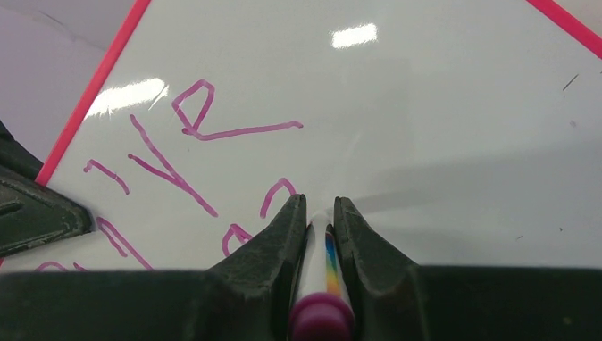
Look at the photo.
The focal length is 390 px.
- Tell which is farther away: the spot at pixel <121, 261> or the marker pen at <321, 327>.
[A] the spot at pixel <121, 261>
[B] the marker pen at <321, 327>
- A
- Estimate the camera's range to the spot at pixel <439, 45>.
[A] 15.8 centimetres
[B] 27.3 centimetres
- A
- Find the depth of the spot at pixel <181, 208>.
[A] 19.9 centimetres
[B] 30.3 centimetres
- A
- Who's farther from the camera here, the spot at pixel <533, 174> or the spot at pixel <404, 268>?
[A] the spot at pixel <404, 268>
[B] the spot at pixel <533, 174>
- B
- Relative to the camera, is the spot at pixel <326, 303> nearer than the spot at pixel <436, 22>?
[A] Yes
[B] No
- A
